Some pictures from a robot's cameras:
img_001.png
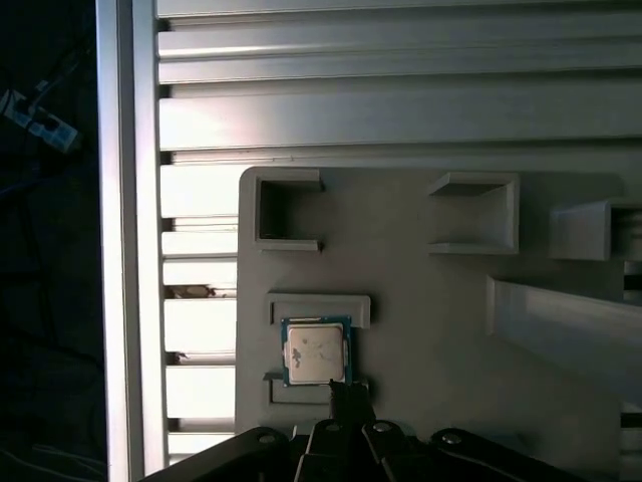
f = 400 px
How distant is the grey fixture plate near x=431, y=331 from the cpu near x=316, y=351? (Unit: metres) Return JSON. {"estimate_m": 0.066}
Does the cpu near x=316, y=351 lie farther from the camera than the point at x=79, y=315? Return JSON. {"estimate": false}
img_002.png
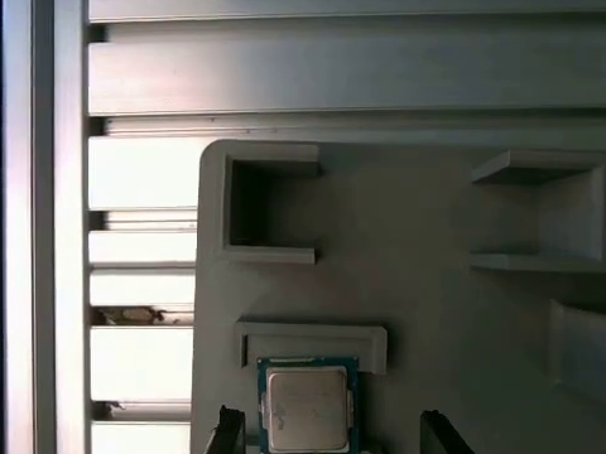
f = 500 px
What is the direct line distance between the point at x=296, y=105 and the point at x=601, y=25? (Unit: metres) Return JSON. {"estimate_m": 0.129}
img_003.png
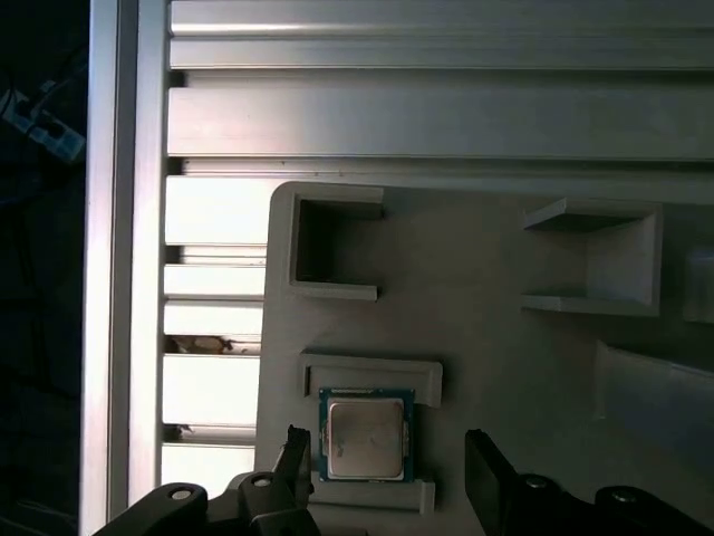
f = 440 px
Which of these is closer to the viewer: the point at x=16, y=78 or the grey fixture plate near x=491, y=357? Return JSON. {"estimate": "grey fixture plate near x=491, y=357"}
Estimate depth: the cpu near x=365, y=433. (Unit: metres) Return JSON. {"estimate_m": 0.171}
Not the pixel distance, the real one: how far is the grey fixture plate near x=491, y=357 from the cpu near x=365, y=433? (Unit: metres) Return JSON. {"estimate_m": 0.061}
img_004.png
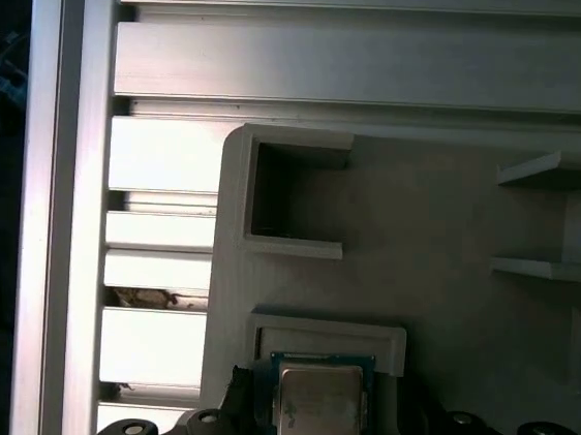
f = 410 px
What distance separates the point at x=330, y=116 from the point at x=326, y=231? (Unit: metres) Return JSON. {"estimate_m": 0.048}
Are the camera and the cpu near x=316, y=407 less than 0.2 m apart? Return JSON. {"estimate": true}
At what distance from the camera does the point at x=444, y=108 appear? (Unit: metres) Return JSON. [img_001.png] {"estimate_m": 0.228}
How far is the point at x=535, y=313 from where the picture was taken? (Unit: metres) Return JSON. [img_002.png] {"estimate_m": 0.195}
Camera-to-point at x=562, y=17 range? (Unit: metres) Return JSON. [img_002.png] {"estimate_m": 0.205}
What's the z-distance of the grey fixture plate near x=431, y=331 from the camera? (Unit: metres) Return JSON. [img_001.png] {"estimate_m": 0.222}
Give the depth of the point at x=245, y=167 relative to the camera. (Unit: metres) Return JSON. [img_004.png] {"estimate_m": 0.124}
